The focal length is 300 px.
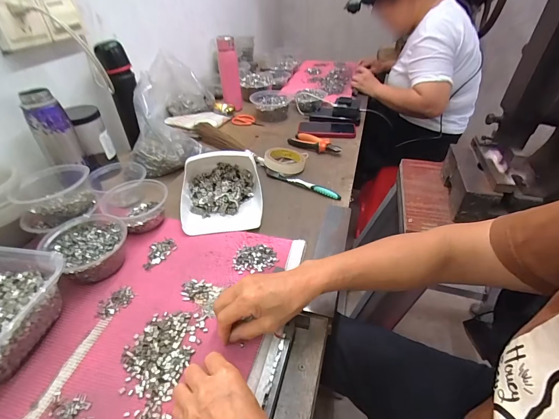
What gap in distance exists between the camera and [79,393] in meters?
0.337

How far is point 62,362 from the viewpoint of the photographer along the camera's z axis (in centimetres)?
36.8

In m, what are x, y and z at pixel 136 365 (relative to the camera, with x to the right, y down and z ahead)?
(-0.172, 0.187, 0.357)

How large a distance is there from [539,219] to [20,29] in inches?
32.79

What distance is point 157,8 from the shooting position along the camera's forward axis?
1027mm

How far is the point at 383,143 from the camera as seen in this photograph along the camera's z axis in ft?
3.782

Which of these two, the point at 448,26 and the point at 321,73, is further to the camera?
the point at 321,73

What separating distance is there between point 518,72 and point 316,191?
1.397 ft

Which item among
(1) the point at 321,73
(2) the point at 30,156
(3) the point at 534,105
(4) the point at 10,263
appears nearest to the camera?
(4) the point at 10,263

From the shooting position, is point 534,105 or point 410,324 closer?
point 534,105

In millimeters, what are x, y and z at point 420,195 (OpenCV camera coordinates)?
(327, -32, 687)

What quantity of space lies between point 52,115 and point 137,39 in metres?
0.725

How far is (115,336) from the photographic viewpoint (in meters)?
0.392

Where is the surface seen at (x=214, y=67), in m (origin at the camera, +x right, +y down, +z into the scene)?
(-0.284, -0.616, 1.292)

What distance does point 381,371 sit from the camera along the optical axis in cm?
51.3

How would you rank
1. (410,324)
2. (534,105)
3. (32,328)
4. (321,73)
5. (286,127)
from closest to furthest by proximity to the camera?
(32,328), (534,105), (286,127), (410,324), (321,73)

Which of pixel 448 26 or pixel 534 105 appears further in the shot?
pixel 448 26

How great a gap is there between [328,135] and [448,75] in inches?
17.75

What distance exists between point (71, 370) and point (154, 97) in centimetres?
51.6

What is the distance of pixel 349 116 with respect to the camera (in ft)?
2.948

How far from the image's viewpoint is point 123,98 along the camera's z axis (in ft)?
2.366

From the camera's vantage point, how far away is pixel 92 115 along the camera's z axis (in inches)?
26.07

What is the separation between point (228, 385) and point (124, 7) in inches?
45.60
